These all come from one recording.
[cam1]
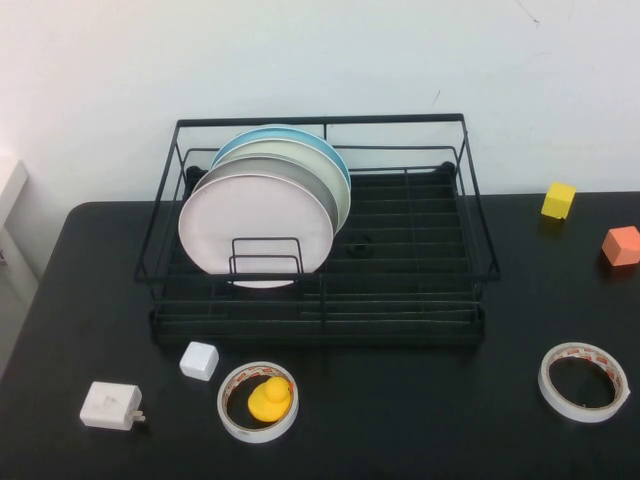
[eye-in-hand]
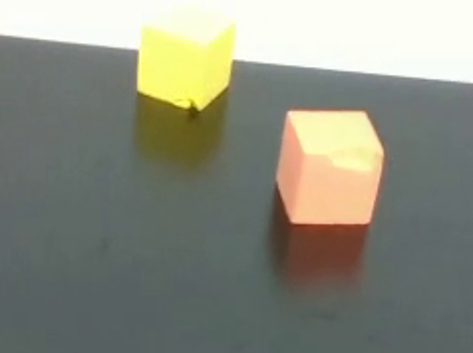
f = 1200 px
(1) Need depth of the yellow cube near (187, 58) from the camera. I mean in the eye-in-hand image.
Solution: about 59.4 centimetres
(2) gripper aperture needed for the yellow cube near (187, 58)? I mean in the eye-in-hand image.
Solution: about 4.7 centimetres
